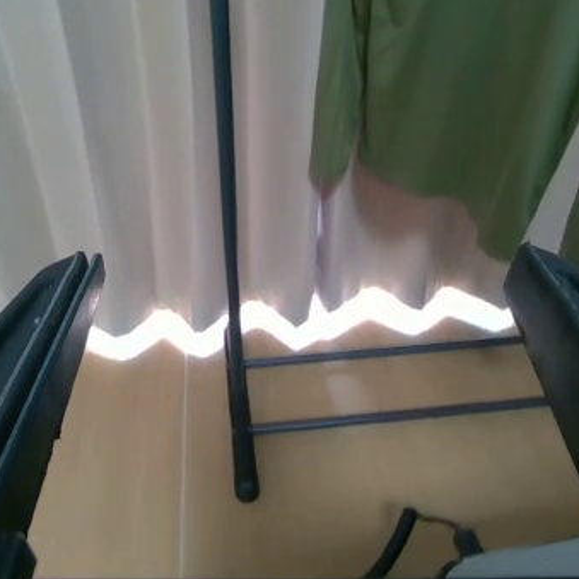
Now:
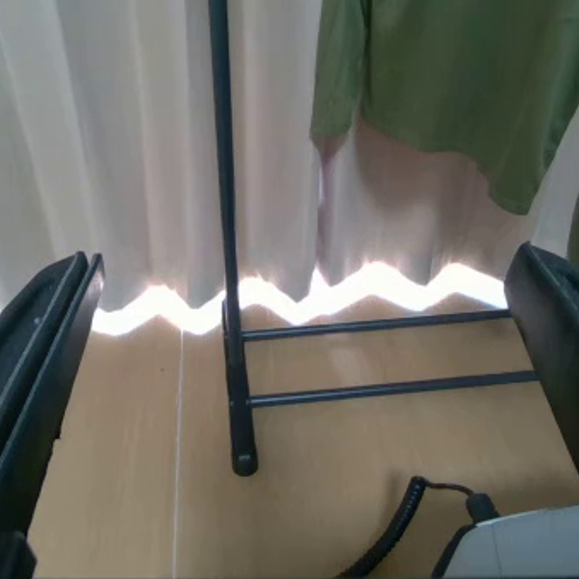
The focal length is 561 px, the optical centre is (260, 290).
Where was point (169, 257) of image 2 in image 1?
[174, 280]
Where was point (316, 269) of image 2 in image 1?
[315, 294]
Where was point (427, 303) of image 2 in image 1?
[422, 327]
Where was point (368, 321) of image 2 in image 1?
[364, 349]
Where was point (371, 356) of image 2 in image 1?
[367, 382]
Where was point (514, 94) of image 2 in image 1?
[502, 151]
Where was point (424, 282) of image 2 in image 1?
[419, 306]
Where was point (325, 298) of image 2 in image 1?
[324, 323]
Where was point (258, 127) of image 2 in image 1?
[259, 166]
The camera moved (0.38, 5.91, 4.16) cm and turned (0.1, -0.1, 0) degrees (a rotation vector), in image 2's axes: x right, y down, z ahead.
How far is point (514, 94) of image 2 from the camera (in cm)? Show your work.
Same point in image 1: (502, 151)
Lens distortion: small
With the camera's turn undone = (502, 151) rotated by (-0.1, 0.1, 0) degrees = (503, 152)
Parallax in y = 152 - 94 = 58 px
Pixels from centre = 152 - 290 = -138 px
Depth = (focal length * move down - pixels from centre * move ahead) / parallax = (561 * 5.91 - (-138) * 4.16) / 58 = (3315.51 - (-574.08)) / 58 = 3889.59 / 58 = 67.1 cm
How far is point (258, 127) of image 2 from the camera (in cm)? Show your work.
Same point in image 1: (259, 166)
Lens distortion: small
With the camera's turn undone = (259, 166) rotated by (-0.1, 0.1, 0) degrees = (260, 167)
Parallax in y = 167 - 127 = 40 px
Pixels from centre = 167 - 290 = -123 px
Depth = (focal length * move down - pixels from centre * move ahead) / parallax = (561 * 5.91 - (-123) * 4.16) / 40 = (3315.51 - (-511.68)) / 40 = 3827.19 / 40 = 95.7 cm
